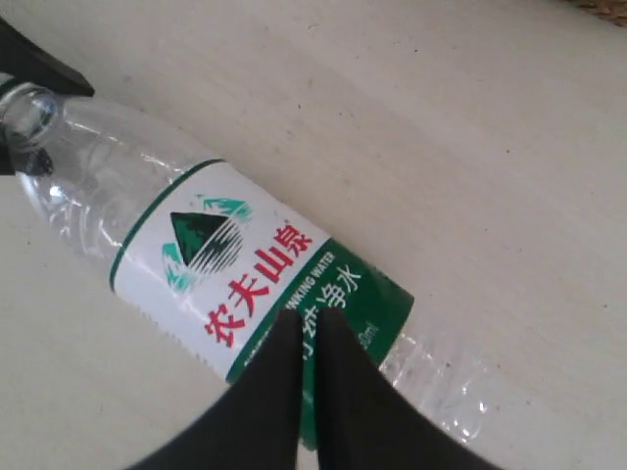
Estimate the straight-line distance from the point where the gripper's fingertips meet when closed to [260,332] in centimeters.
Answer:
4.2

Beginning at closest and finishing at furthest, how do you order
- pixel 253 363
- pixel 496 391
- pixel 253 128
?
pixel 253 363
pixel 496 391
pixel 253 128

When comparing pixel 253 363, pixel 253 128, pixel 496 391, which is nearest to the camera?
pixel 253 363

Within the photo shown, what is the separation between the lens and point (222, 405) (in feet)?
0.246

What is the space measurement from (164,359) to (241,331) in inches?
3.20

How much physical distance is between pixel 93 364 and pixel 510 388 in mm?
185

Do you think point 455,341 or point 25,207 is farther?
point 25,207

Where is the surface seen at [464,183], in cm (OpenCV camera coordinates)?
(6.5, -1.4, 20.7)

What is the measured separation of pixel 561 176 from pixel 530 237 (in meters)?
0.028

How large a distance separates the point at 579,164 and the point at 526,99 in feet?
0.114

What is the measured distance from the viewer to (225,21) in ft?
0.746

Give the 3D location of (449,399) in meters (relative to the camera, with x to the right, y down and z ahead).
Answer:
(0.057, 0.077, 0.203)

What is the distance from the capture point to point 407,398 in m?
0.205

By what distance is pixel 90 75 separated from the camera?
235mm

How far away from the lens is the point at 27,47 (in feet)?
0.540

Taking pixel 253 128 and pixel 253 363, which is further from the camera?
pixel 253 128

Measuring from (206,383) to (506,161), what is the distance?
0.164 m

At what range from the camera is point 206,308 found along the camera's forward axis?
165 millimetres

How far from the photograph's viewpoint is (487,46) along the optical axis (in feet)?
0.686

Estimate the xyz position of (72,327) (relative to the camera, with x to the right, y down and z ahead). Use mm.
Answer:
(-113, 53, 230)

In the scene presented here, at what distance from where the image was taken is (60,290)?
9.13 inches

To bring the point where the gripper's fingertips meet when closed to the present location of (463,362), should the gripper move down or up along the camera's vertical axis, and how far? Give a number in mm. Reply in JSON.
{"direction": "down", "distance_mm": 30}

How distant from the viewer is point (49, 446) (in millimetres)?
228

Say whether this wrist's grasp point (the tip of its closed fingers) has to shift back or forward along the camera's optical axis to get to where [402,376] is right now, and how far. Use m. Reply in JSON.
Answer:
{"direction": "forward", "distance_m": 0.086}

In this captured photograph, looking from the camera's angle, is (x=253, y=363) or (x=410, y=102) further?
(x=410, y=102)

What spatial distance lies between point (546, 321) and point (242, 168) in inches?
5.71

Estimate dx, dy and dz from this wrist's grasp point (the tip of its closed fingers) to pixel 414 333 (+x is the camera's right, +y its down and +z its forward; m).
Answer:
(0.044, 0.018, 0.086)
